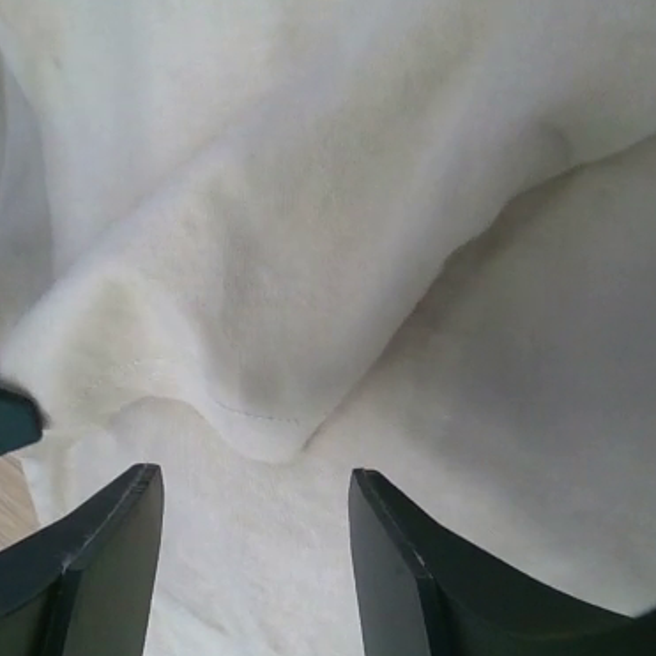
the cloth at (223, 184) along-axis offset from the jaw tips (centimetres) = 5.2
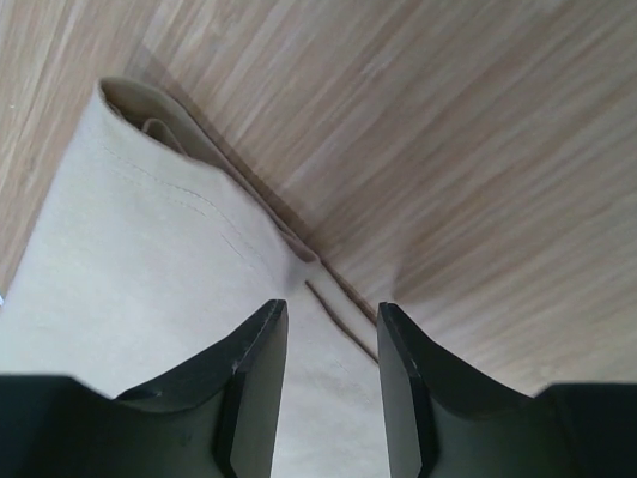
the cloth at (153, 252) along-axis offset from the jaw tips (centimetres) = 3.2
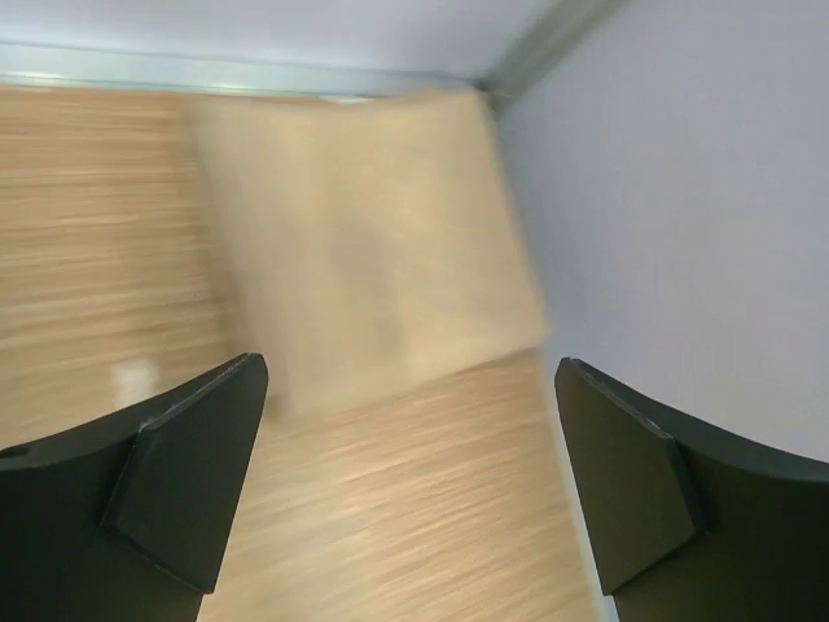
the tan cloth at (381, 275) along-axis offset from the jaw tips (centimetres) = 18.1
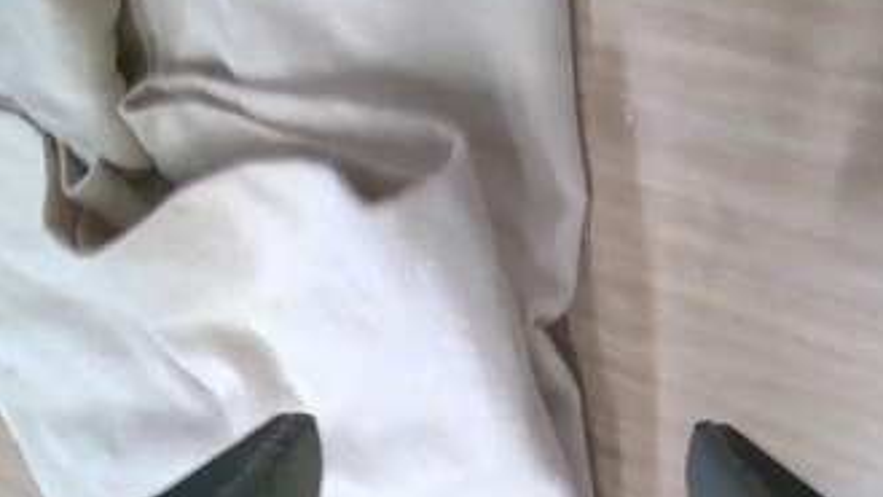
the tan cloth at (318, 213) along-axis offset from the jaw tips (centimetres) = 6.4
